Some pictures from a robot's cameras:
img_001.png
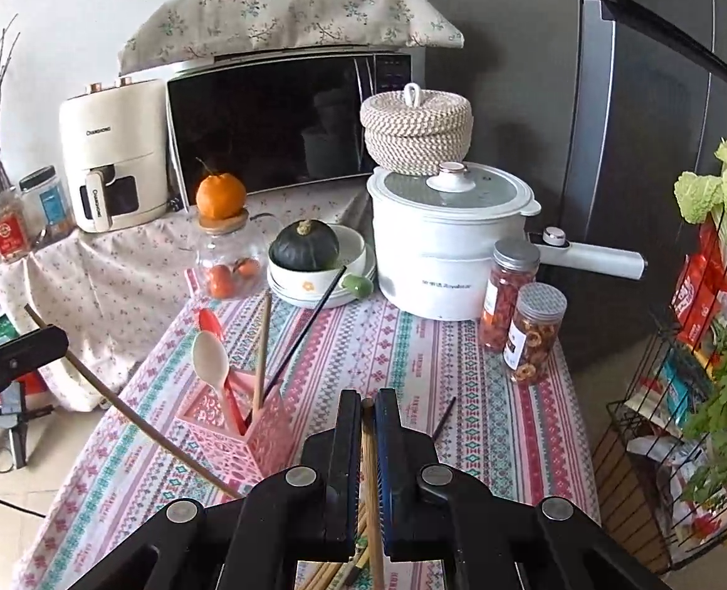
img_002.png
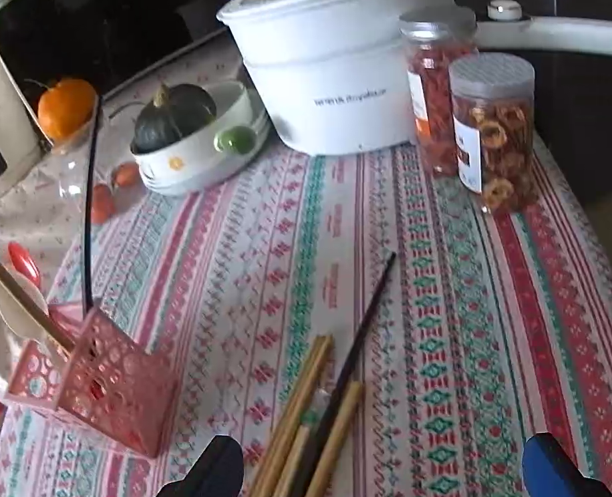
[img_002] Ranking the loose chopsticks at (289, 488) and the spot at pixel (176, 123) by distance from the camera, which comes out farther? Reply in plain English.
Farther: the spot at pixel (176, 123)

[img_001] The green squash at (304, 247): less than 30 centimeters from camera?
no

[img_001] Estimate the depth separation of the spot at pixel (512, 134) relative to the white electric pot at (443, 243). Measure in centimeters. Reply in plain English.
Depth difference is 22.3 centimeters.

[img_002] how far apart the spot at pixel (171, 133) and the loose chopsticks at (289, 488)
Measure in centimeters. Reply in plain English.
36.5 centimeters

